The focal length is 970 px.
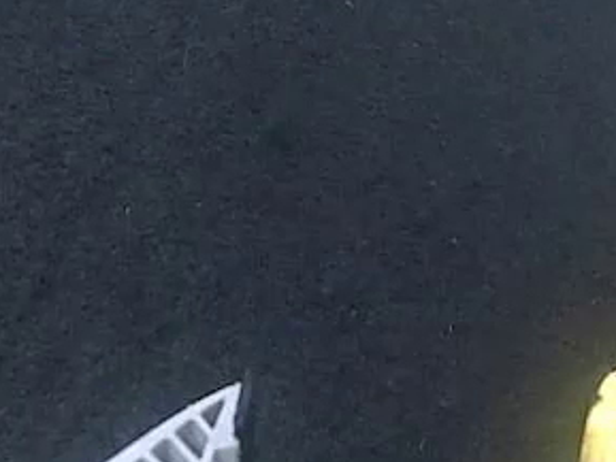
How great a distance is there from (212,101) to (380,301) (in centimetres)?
8.8

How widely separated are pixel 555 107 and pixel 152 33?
13.7 centimetres

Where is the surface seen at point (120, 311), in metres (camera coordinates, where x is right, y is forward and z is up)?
(-0.046, 0.239, -0.020)

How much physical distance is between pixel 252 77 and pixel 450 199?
7.5 centimetres

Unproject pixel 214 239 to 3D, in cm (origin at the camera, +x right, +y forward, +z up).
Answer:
(-2.5, 26.1, -0.2)

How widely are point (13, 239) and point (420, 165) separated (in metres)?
0.121

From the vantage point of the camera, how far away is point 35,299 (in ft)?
0.779

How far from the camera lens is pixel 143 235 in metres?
0.258

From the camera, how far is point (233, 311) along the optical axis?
24.6 centimetres

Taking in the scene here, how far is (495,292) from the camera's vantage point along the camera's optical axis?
0.266 m

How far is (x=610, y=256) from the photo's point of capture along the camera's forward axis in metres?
0.285

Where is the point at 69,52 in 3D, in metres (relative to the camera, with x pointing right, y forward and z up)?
(-0.073, 0.305, 0.054)

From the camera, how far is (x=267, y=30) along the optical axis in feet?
1.089

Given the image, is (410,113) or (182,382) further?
(410,113)

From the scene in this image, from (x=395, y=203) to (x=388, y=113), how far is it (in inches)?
1.62

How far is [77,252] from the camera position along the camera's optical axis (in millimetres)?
250

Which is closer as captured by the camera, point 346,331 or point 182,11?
point 346,331

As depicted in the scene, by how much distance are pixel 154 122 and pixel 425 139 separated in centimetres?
8.4

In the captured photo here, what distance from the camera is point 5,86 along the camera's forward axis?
0.946ft

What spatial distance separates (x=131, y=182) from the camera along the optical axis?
0.270 meters

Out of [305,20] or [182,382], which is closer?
[182,382]
